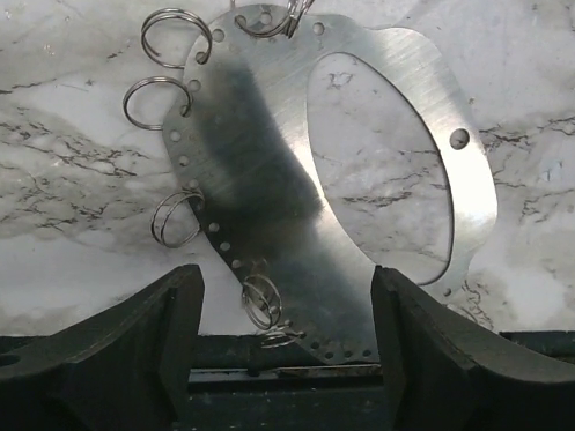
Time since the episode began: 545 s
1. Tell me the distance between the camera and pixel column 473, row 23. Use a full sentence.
Looking through the camera, pixel column 473, row 23 is about 0.175 metres away.
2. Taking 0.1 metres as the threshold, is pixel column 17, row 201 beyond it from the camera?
yes
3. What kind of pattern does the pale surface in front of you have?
It has a marble-like pattern of dark, irregular veins on a whitish background.
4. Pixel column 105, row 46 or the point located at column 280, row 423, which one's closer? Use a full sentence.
Of the two, the point located at column 280, row 423 and pixel column 105, row 46, the one nearest the camera is pixel column 105, row 46.
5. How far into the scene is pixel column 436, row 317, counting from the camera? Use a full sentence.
Pixel column 436, row 317 lies at roughly 0.100 metres from the camera.
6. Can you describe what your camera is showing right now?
A flat, curved metal plate with a large oval cutout and small holes lies on a marbled surface, with wire rings along its edge and two dark gripper fingers in the foreground.
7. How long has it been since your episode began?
It has been 545 seconds since the episode began.
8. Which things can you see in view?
I can see a flat metal plate with holes, several thin metal rings, a marbled surface with a dark area along its near edge, and two black gripper fingers.
